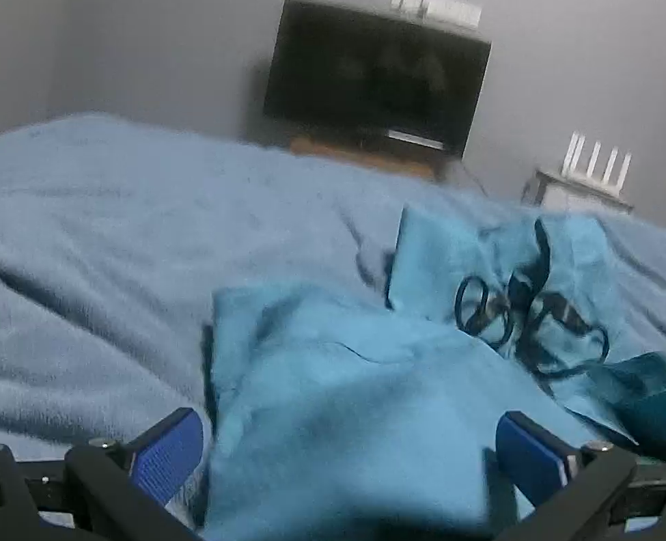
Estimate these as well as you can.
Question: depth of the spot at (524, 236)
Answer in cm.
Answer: 59.7 cm

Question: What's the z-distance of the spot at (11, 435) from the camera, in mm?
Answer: 210 mm

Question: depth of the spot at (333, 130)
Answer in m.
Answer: 1.888 m

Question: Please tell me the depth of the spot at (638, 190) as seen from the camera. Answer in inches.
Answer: 74.2 in

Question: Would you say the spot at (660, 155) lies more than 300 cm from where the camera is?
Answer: no

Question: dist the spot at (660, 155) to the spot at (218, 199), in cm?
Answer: 196.6 cm

